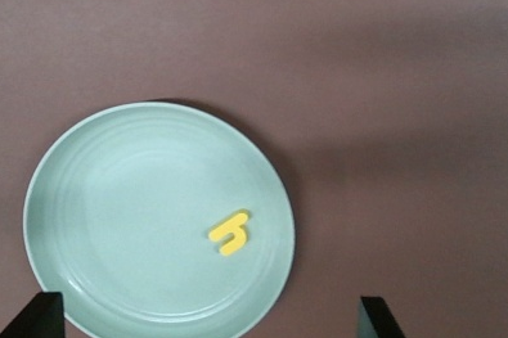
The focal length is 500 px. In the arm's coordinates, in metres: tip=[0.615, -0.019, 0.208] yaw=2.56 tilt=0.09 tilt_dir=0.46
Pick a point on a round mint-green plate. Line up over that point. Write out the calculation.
Round mint-green plate: pixel (152, 190)
Going straight down, the gripper lands at: (242, 169)
Error right in the picture ≈ -0.069 m
Error up in the picture ≈ -0.017 m
Picture right, in the arm's axes = (cos(yaw), sin(yaw)) = (cos(2.56), sin(2.56)) = (-0.836, 0.549)
Picture up, in the arm's axes = (-sin(yaw), cos(yaw)) = (-0.549, -0.836)
Move = error right × picture right + error up × picture up = -0.069 × (-0.836, 0.549) + (-0.017) × (-0.549, -0.836) = (0.067, -0.024) m
Target = tip + move = (0.615, -0.019) + (0.067, -0.024) = (0.682, -0.043) m
Length of the move = √(0.067² + (-0.024)²) = 0.071 m
Already lined up (within 0.02 m)? 0.071 ≥ 0.02, so no
